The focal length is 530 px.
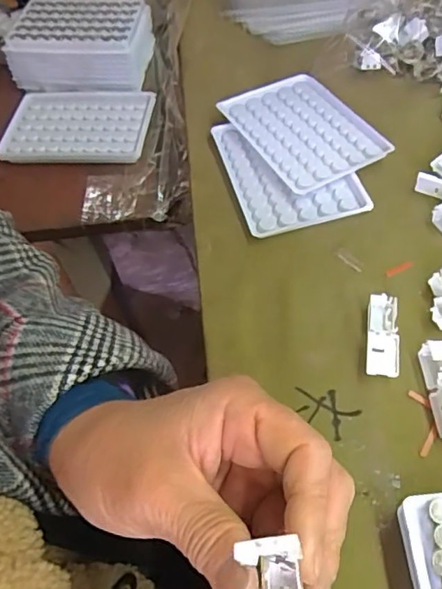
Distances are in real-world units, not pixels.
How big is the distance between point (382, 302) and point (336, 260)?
50mm

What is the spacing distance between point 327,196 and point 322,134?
0.063m

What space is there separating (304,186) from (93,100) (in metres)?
0.265

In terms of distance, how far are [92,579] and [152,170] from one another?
33.5 centimetres

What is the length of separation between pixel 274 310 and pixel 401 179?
157 millimetres

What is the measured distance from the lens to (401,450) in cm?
28.8

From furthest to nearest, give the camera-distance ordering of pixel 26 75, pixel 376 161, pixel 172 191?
pixel 26 75
pixel 172 191
pixel 376 161

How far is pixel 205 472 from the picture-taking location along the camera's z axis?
0.209 meters

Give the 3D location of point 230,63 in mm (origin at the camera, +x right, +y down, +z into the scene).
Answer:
(14, -219, 510)

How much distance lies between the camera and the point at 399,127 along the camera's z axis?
45.3 cm

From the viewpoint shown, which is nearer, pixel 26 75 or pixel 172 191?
pixel 172 191

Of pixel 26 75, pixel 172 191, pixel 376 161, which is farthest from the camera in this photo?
pixel 26 75

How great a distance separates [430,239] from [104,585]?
30.4 centimetres

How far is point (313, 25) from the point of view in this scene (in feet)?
1.739

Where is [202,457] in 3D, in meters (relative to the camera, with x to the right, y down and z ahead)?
(-0.005, 0.063, 0.210)

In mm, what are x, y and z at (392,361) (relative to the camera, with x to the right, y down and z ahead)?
(106, 40, 309)

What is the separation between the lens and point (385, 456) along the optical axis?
28.8 cm

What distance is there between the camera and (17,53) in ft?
1.837

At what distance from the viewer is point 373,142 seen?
0.411 meters

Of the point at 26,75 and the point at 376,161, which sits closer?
the point at 376,161

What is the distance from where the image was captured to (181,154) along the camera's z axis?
0.513 m

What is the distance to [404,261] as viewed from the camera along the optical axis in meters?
0.362
